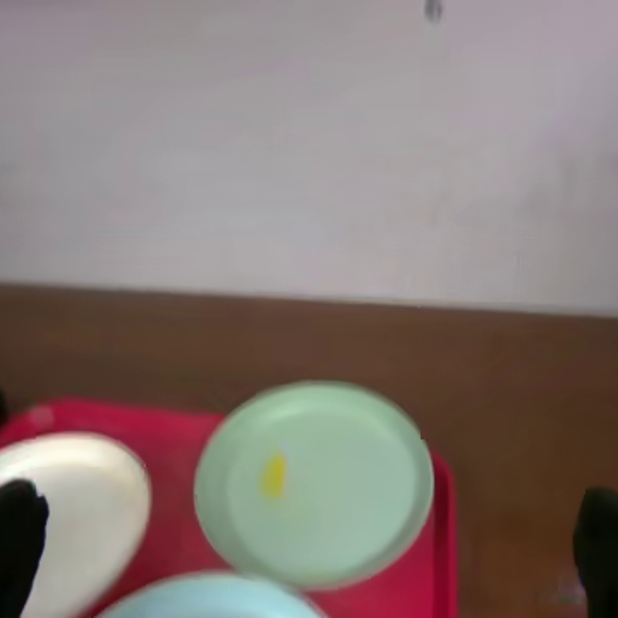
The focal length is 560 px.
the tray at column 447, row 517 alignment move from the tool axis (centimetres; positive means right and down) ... 10.2, 23.9
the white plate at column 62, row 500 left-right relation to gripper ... left
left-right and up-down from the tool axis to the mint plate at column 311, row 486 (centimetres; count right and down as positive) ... 0.3, 24.6
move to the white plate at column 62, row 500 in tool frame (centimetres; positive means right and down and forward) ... -20.3, 26.4, 27.7
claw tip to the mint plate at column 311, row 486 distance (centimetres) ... 36.9
